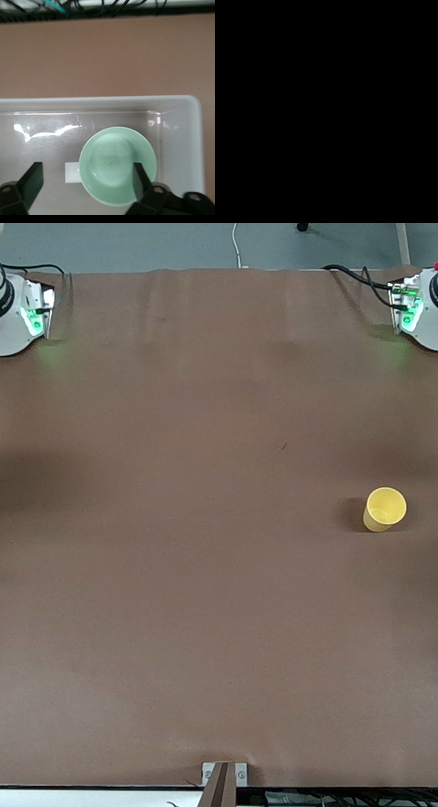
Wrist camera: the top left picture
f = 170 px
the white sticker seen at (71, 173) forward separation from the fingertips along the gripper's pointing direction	137 mm
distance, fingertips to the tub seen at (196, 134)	150 mm
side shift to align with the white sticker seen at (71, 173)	left by 37 mm
